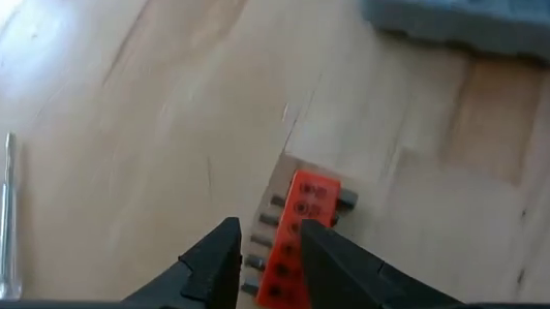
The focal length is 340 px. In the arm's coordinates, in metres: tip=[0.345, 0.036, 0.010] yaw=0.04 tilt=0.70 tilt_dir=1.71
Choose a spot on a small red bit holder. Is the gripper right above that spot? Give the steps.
Small red bit holder: at (296, 241)
Going straight down, the gripper lands at: (269, 235)
Offset right in the picture ≈ 0.009 m
Offset up in the picture ≈ -0.002 m
Picture right, in the arm's axes = (cos(yaw), sin(yaw)) = (cos(0.04), sin(0.04)) = (0.999, 0.040)
Picture up, in the arm's axes = (-sin(yaw), cos(yaw)) = (-0.040, 0.999)
Move = offset right × picture right + offset up × picture up = 0.009 × (0.999, 0.040) + (-0.002) × (-0.040, 0.999) = (0.009, -0.002) m
New position = tip + move = (0.345, 0.036) + (0.009, -0.002) = (0.354, 0.034) m
Length of the move = √(0.009² + (-0.002)²) = 0.009 m
Lined up (within 0.02 m)? 0.009 < 0.02, so yes
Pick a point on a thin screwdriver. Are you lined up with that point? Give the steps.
Thin screwdriver: at (5, 215)
Going straight down, the gripper lands at: (269, 235)
Offset right in the picture ≈ -0.107 m
Offset up in the picture ≈ 0.011 m
Picture right, in the arm's axes = (cos(yaw), sin(yaw)) = (cos(0.04), sin(0.04)) = (0.999, 0.040)
Picture up, in the arm's axes = (-sin(yaw), cos(yaw)) = (-0.040, 0.999)
Move = offset right × picture right + offset up × picture up = -0.107 × (0.999, 0.040) + 0.011 × (-0.040, 0.999) = (-0.107, 0.007) m
New position = tip + move = (0.345, 0.036) + (-0.107, 0.007) = (0.238, 0.043) m
Length of the move = √((-0.107)² + 0.007²) = 0.107 m
Lined up (within 0.02 m)? 0.107 ≥ 0.02, so no
